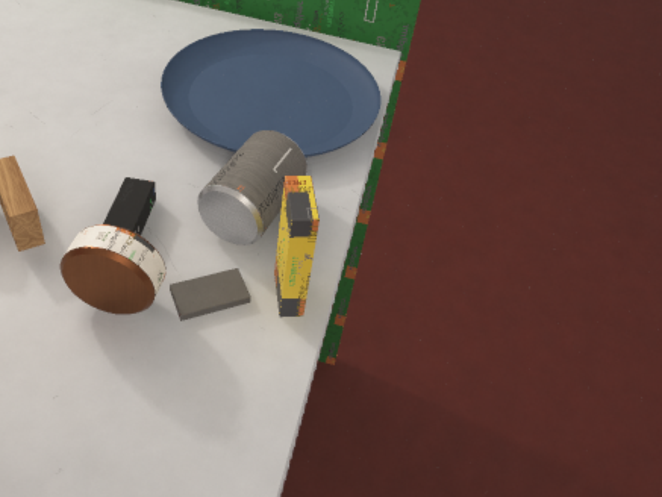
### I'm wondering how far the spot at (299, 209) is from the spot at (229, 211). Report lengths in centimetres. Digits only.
12.7

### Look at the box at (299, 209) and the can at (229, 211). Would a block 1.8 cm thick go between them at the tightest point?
yes

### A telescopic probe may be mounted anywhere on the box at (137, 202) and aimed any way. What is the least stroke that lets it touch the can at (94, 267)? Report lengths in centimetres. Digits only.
4.1

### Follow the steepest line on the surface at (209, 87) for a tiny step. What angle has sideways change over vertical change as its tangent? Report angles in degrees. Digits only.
90

